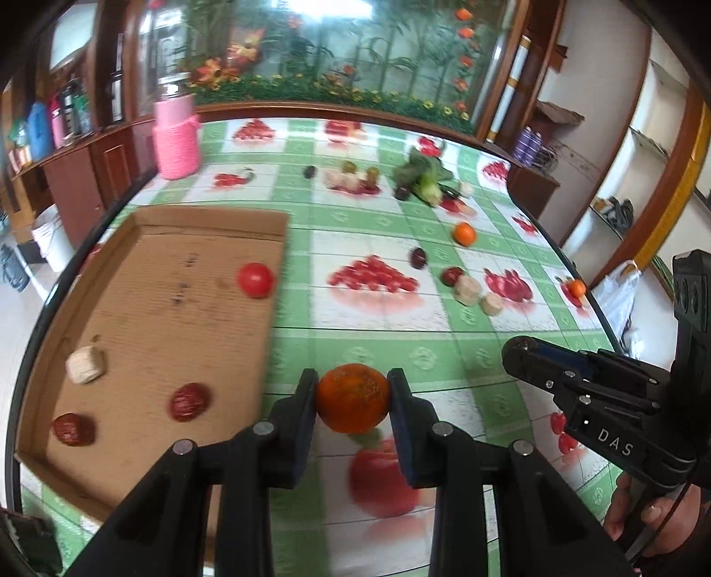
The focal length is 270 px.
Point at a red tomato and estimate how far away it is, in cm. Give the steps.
Location: (255, 279)
Edges: (255, 262), (255, 298)
Span in the image = 298 − 262 = 36 px
Actual span ≈ 3.0 cm
Distance = focal length × actual span / span in the image = 270 × 3.0 / 36 = 22.5 cm
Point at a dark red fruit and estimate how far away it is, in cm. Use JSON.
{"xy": [191, 399], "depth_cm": 14.9}
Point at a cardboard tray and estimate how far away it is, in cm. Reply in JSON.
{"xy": [159, 299], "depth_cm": 20.8}
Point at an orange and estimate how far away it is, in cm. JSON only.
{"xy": [351, 393], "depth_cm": 10.1}
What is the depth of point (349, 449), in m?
0.168
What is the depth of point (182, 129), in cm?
29.5
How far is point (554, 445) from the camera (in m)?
0.186
